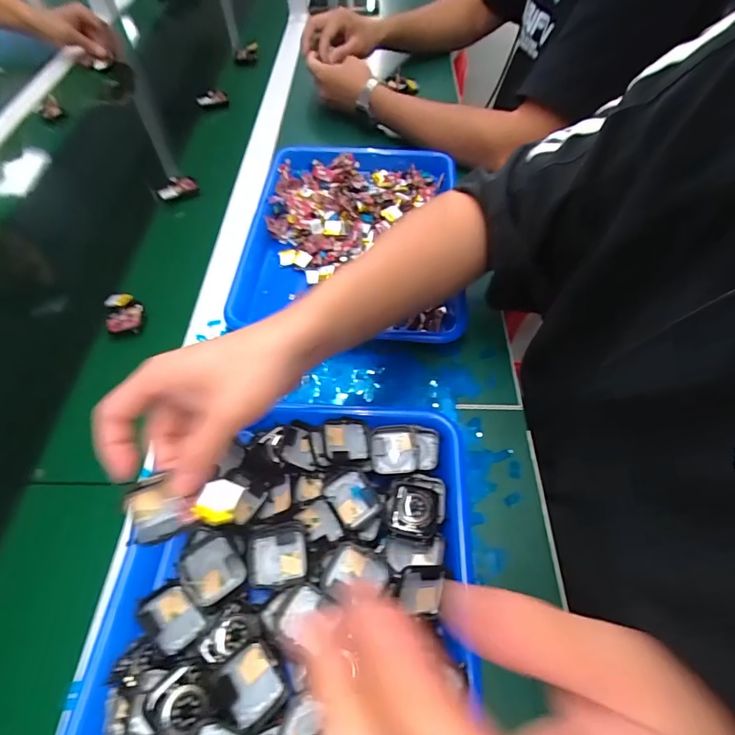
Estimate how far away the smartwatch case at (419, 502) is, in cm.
32.8
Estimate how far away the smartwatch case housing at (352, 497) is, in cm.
33.9
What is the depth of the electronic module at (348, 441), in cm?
35.8
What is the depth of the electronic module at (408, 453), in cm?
35.9
